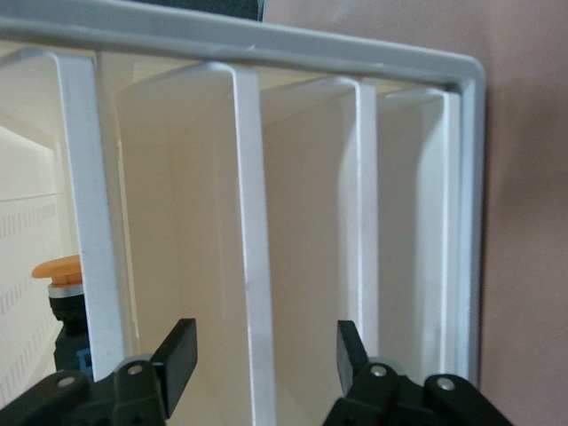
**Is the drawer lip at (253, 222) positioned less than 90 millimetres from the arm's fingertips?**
yes

